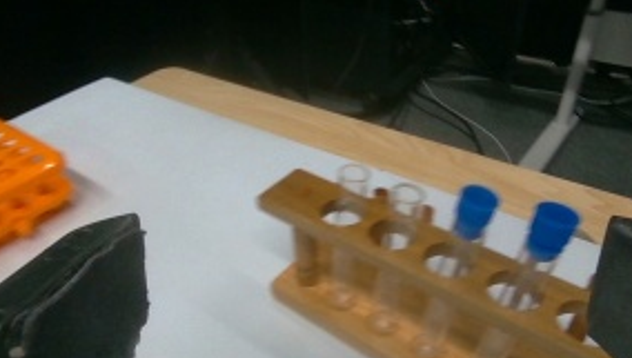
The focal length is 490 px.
The spot at [334, 303] — depth?
[A] 62 cm
[B] 29 cm
B
The spot at [294, 27] — depth?
[A] 159 cm
[B] 331 cm
A
The spot at [548, 232] — depth?
[A] 10 cm
[B] 18 cm
B
The spot at [619, 1] — depth?
[A] 333 cm
[B] 704 cm
[C] 74 cm
[D] 157 cm
D
